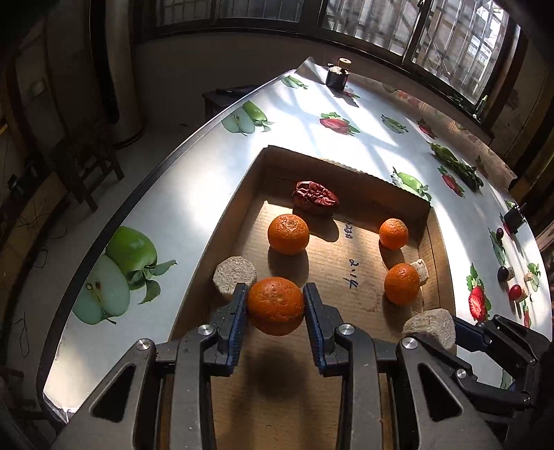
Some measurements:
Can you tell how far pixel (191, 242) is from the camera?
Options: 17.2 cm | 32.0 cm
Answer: 17.2 cm
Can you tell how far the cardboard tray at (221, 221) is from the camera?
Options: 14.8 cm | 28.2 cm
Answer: 14.8 cm
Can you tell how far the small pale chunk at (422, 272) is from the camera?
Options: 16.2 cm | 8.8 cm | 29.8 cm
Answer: 16.2 cm
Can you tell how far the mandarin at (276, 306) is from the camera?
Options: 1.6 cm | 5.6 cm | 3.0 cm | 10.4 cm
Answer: 10.4 cm
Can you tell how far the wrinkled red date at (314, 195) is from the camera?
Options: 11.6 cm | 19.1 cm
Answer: 19.1 cm
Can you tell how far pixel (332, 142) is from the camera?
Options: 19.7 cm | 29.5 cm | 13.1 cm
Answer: 29.5 cm
